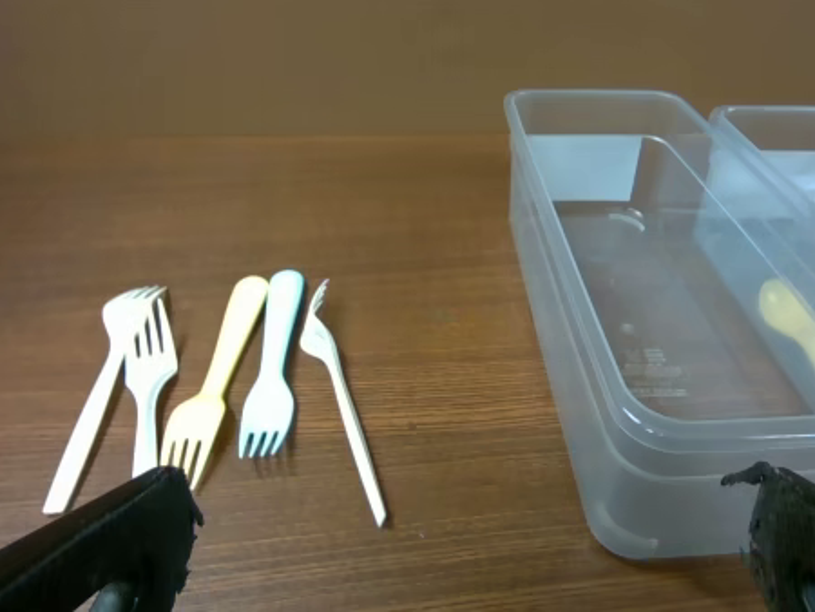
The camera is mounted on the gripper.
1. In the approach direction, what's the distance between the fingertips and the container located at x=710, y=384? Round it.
21 centimeters
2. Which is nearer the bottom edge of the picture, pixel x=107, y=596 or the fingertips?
pixel x=107, y=596
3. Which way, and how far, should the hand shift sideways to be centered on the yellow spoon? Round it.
right by 18 centimeters
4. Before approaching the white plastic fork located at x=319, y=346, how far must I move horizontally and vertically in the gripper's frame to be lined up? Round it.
left by 9 centimeters and down by 11 centimeters
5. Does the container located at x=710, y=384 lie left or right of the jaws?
right
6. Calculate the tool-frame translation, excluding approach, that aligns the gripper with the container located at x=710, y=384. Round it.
right by 13 centimeters and down by 12 centimeters
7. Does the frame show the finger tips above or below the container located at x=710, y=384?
below
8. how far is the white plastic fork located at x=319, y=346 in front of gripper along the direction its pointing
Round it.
22 centimeters
